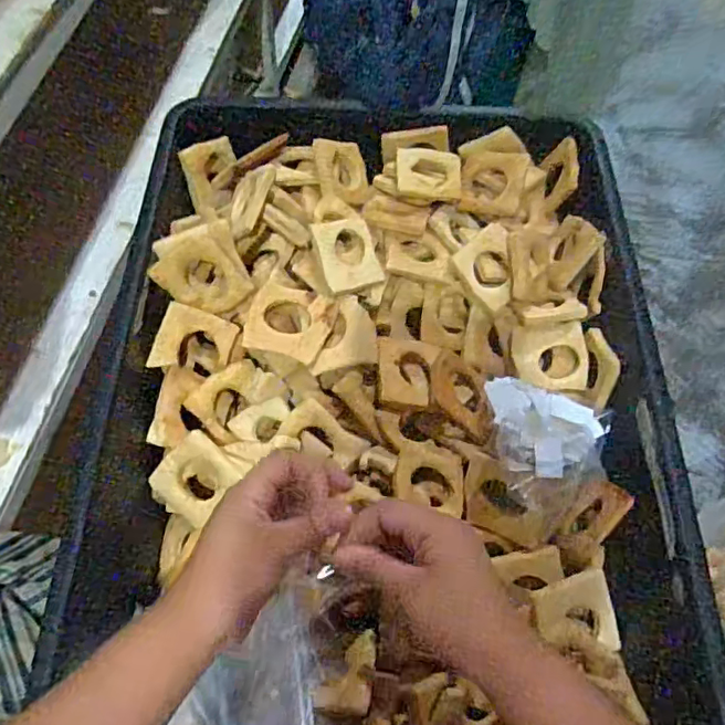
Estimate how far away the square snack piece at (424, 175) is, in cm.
55.1
